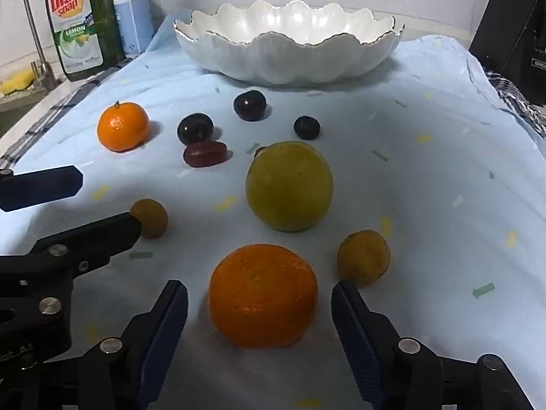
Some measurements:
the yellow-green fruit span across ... 1.9 inches
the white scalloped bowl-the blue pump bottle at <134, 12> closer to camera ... the white scalloped bowl
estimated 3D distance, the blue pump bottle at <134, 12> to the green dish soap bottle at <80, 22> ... 3.6 inches
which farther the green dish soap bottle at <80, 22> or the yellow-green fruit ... the green dish soap bottle
